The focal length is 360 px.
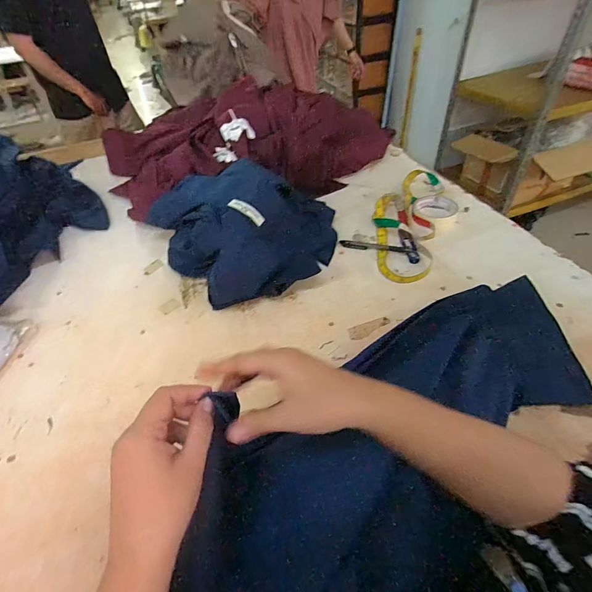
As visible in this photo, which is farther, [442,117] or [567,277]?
[442,117]

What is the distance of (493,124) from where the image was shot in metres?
1.523

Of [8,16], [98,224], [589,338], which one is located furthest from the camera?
[8,16]

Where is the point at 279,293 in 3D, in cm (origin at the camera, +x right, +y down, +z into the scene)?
(-2.7, -0.5, 59.4)

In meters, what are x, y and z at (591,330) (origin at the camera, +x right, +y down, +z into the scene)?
(0.414, 0.049, 0.498)

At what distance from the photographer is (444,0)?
1574 mm

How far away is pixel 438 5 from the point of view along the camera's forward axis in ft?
5.286

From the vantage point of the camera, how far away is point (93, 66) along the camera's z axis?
161.4 centimetres

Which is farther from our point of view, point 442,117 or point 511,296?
point 442,117

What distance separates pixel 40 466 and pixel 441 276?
625 millimetres

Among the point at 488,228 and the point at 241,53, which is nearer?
the point at 488,228

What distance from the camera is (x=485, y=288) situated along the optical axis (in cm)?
52.1

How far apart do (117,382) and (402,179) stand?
69.3 centimetres

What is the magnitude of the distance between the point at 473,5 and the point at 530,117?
540 millimetres

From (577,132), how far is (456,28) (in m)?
0.690

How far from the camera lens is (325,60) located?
2210 millimetres

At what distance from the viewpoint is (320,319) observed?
556 mm

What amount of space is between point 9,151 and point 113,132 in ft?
0.753

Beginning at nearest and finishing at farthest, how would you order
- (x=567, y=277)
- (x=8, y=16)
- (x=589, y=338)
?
(x=589, y=338), (x=567, y=277), (x=8, y=16)

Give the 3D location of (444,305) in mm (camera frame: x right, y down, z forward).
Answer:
(207, 13, 498)

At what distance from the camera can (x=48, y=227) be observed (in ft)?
2.503

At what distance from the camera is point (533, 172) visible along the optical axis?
4.847ft

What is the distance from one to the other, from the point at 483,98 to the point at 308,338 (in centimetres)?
156.3
